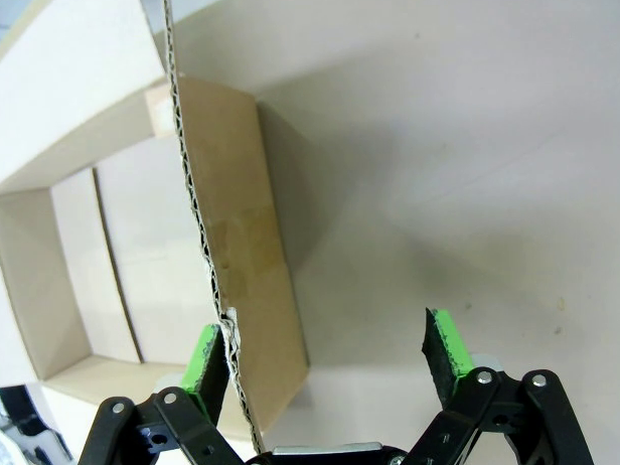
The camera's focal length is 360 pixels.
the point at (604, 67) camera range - 19.0 centimetres
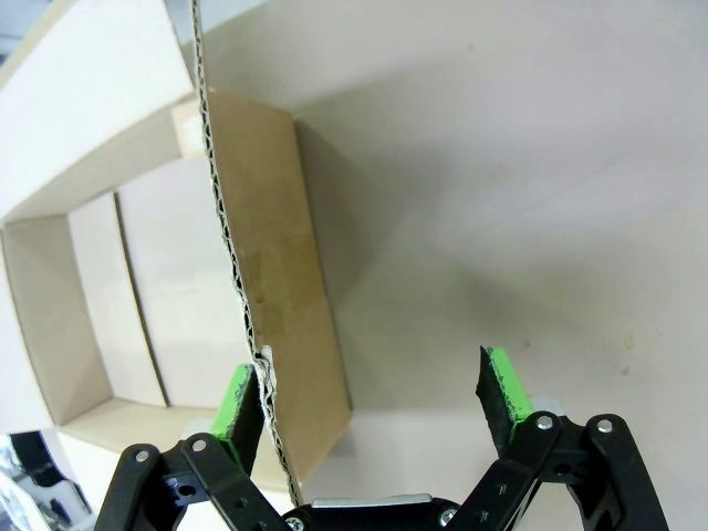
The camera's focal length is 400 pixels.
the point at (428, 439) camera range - 30.2 centimetres
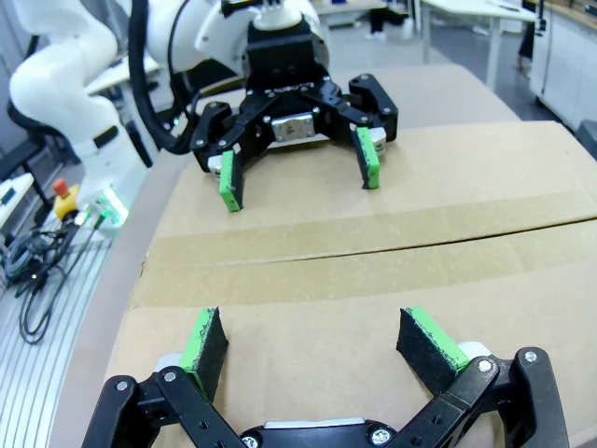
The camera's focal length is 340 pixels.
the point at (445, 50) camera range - 287.2 centimetres
